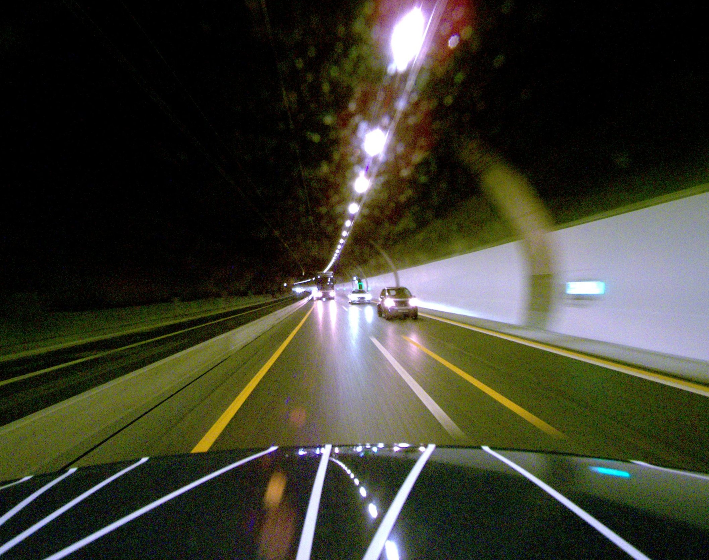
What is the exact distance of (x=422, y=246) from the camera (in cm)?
2015

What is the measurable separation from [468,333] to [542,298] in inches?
103

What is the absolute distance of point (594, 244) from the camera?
8323 millimetres

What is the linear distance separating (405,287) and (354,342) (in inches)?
768

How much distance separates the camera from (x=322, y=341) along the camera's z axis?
961cm

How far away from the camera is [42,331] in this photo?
9.40 metres

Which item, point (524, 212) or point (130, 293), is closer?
point (524, 212)

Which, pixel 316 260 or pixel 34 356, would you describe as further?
pixel 316 260

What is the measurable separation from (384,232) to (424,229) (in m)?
6.96

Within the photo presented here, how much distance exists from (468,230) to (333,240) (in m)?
27.7

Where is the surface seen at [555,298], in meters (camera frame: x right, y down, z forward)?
(6.06, 0.60, 9.83)

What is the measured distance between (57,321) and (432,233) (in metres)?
17.2

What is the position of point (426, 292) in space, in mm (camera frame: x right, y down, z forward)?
(4995, 890, 22111)

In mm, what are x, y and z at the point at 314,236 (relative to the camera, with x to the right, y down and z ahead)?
(-5165, -5382, 38438)

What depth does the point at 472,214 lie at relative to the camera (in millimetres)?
12862

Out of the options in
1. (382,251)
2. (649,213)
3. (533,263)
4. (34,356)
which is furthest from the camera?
(382,251)

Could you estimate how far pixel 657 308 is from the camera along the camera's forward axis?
6.93 m

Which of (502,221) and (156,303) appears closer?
(502,221)

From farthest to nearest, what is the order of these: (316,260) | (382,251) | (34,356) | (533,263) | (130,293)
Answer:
(316,260), (382,251), (130,293), (533,263), (34,356)

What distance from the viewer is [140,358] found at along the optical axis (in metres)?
7.54

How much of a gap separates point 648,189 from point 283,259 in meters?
45.9

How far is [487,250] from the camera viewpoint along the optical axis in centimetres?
1345

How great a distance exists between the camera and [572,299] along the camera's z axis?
30.2ft
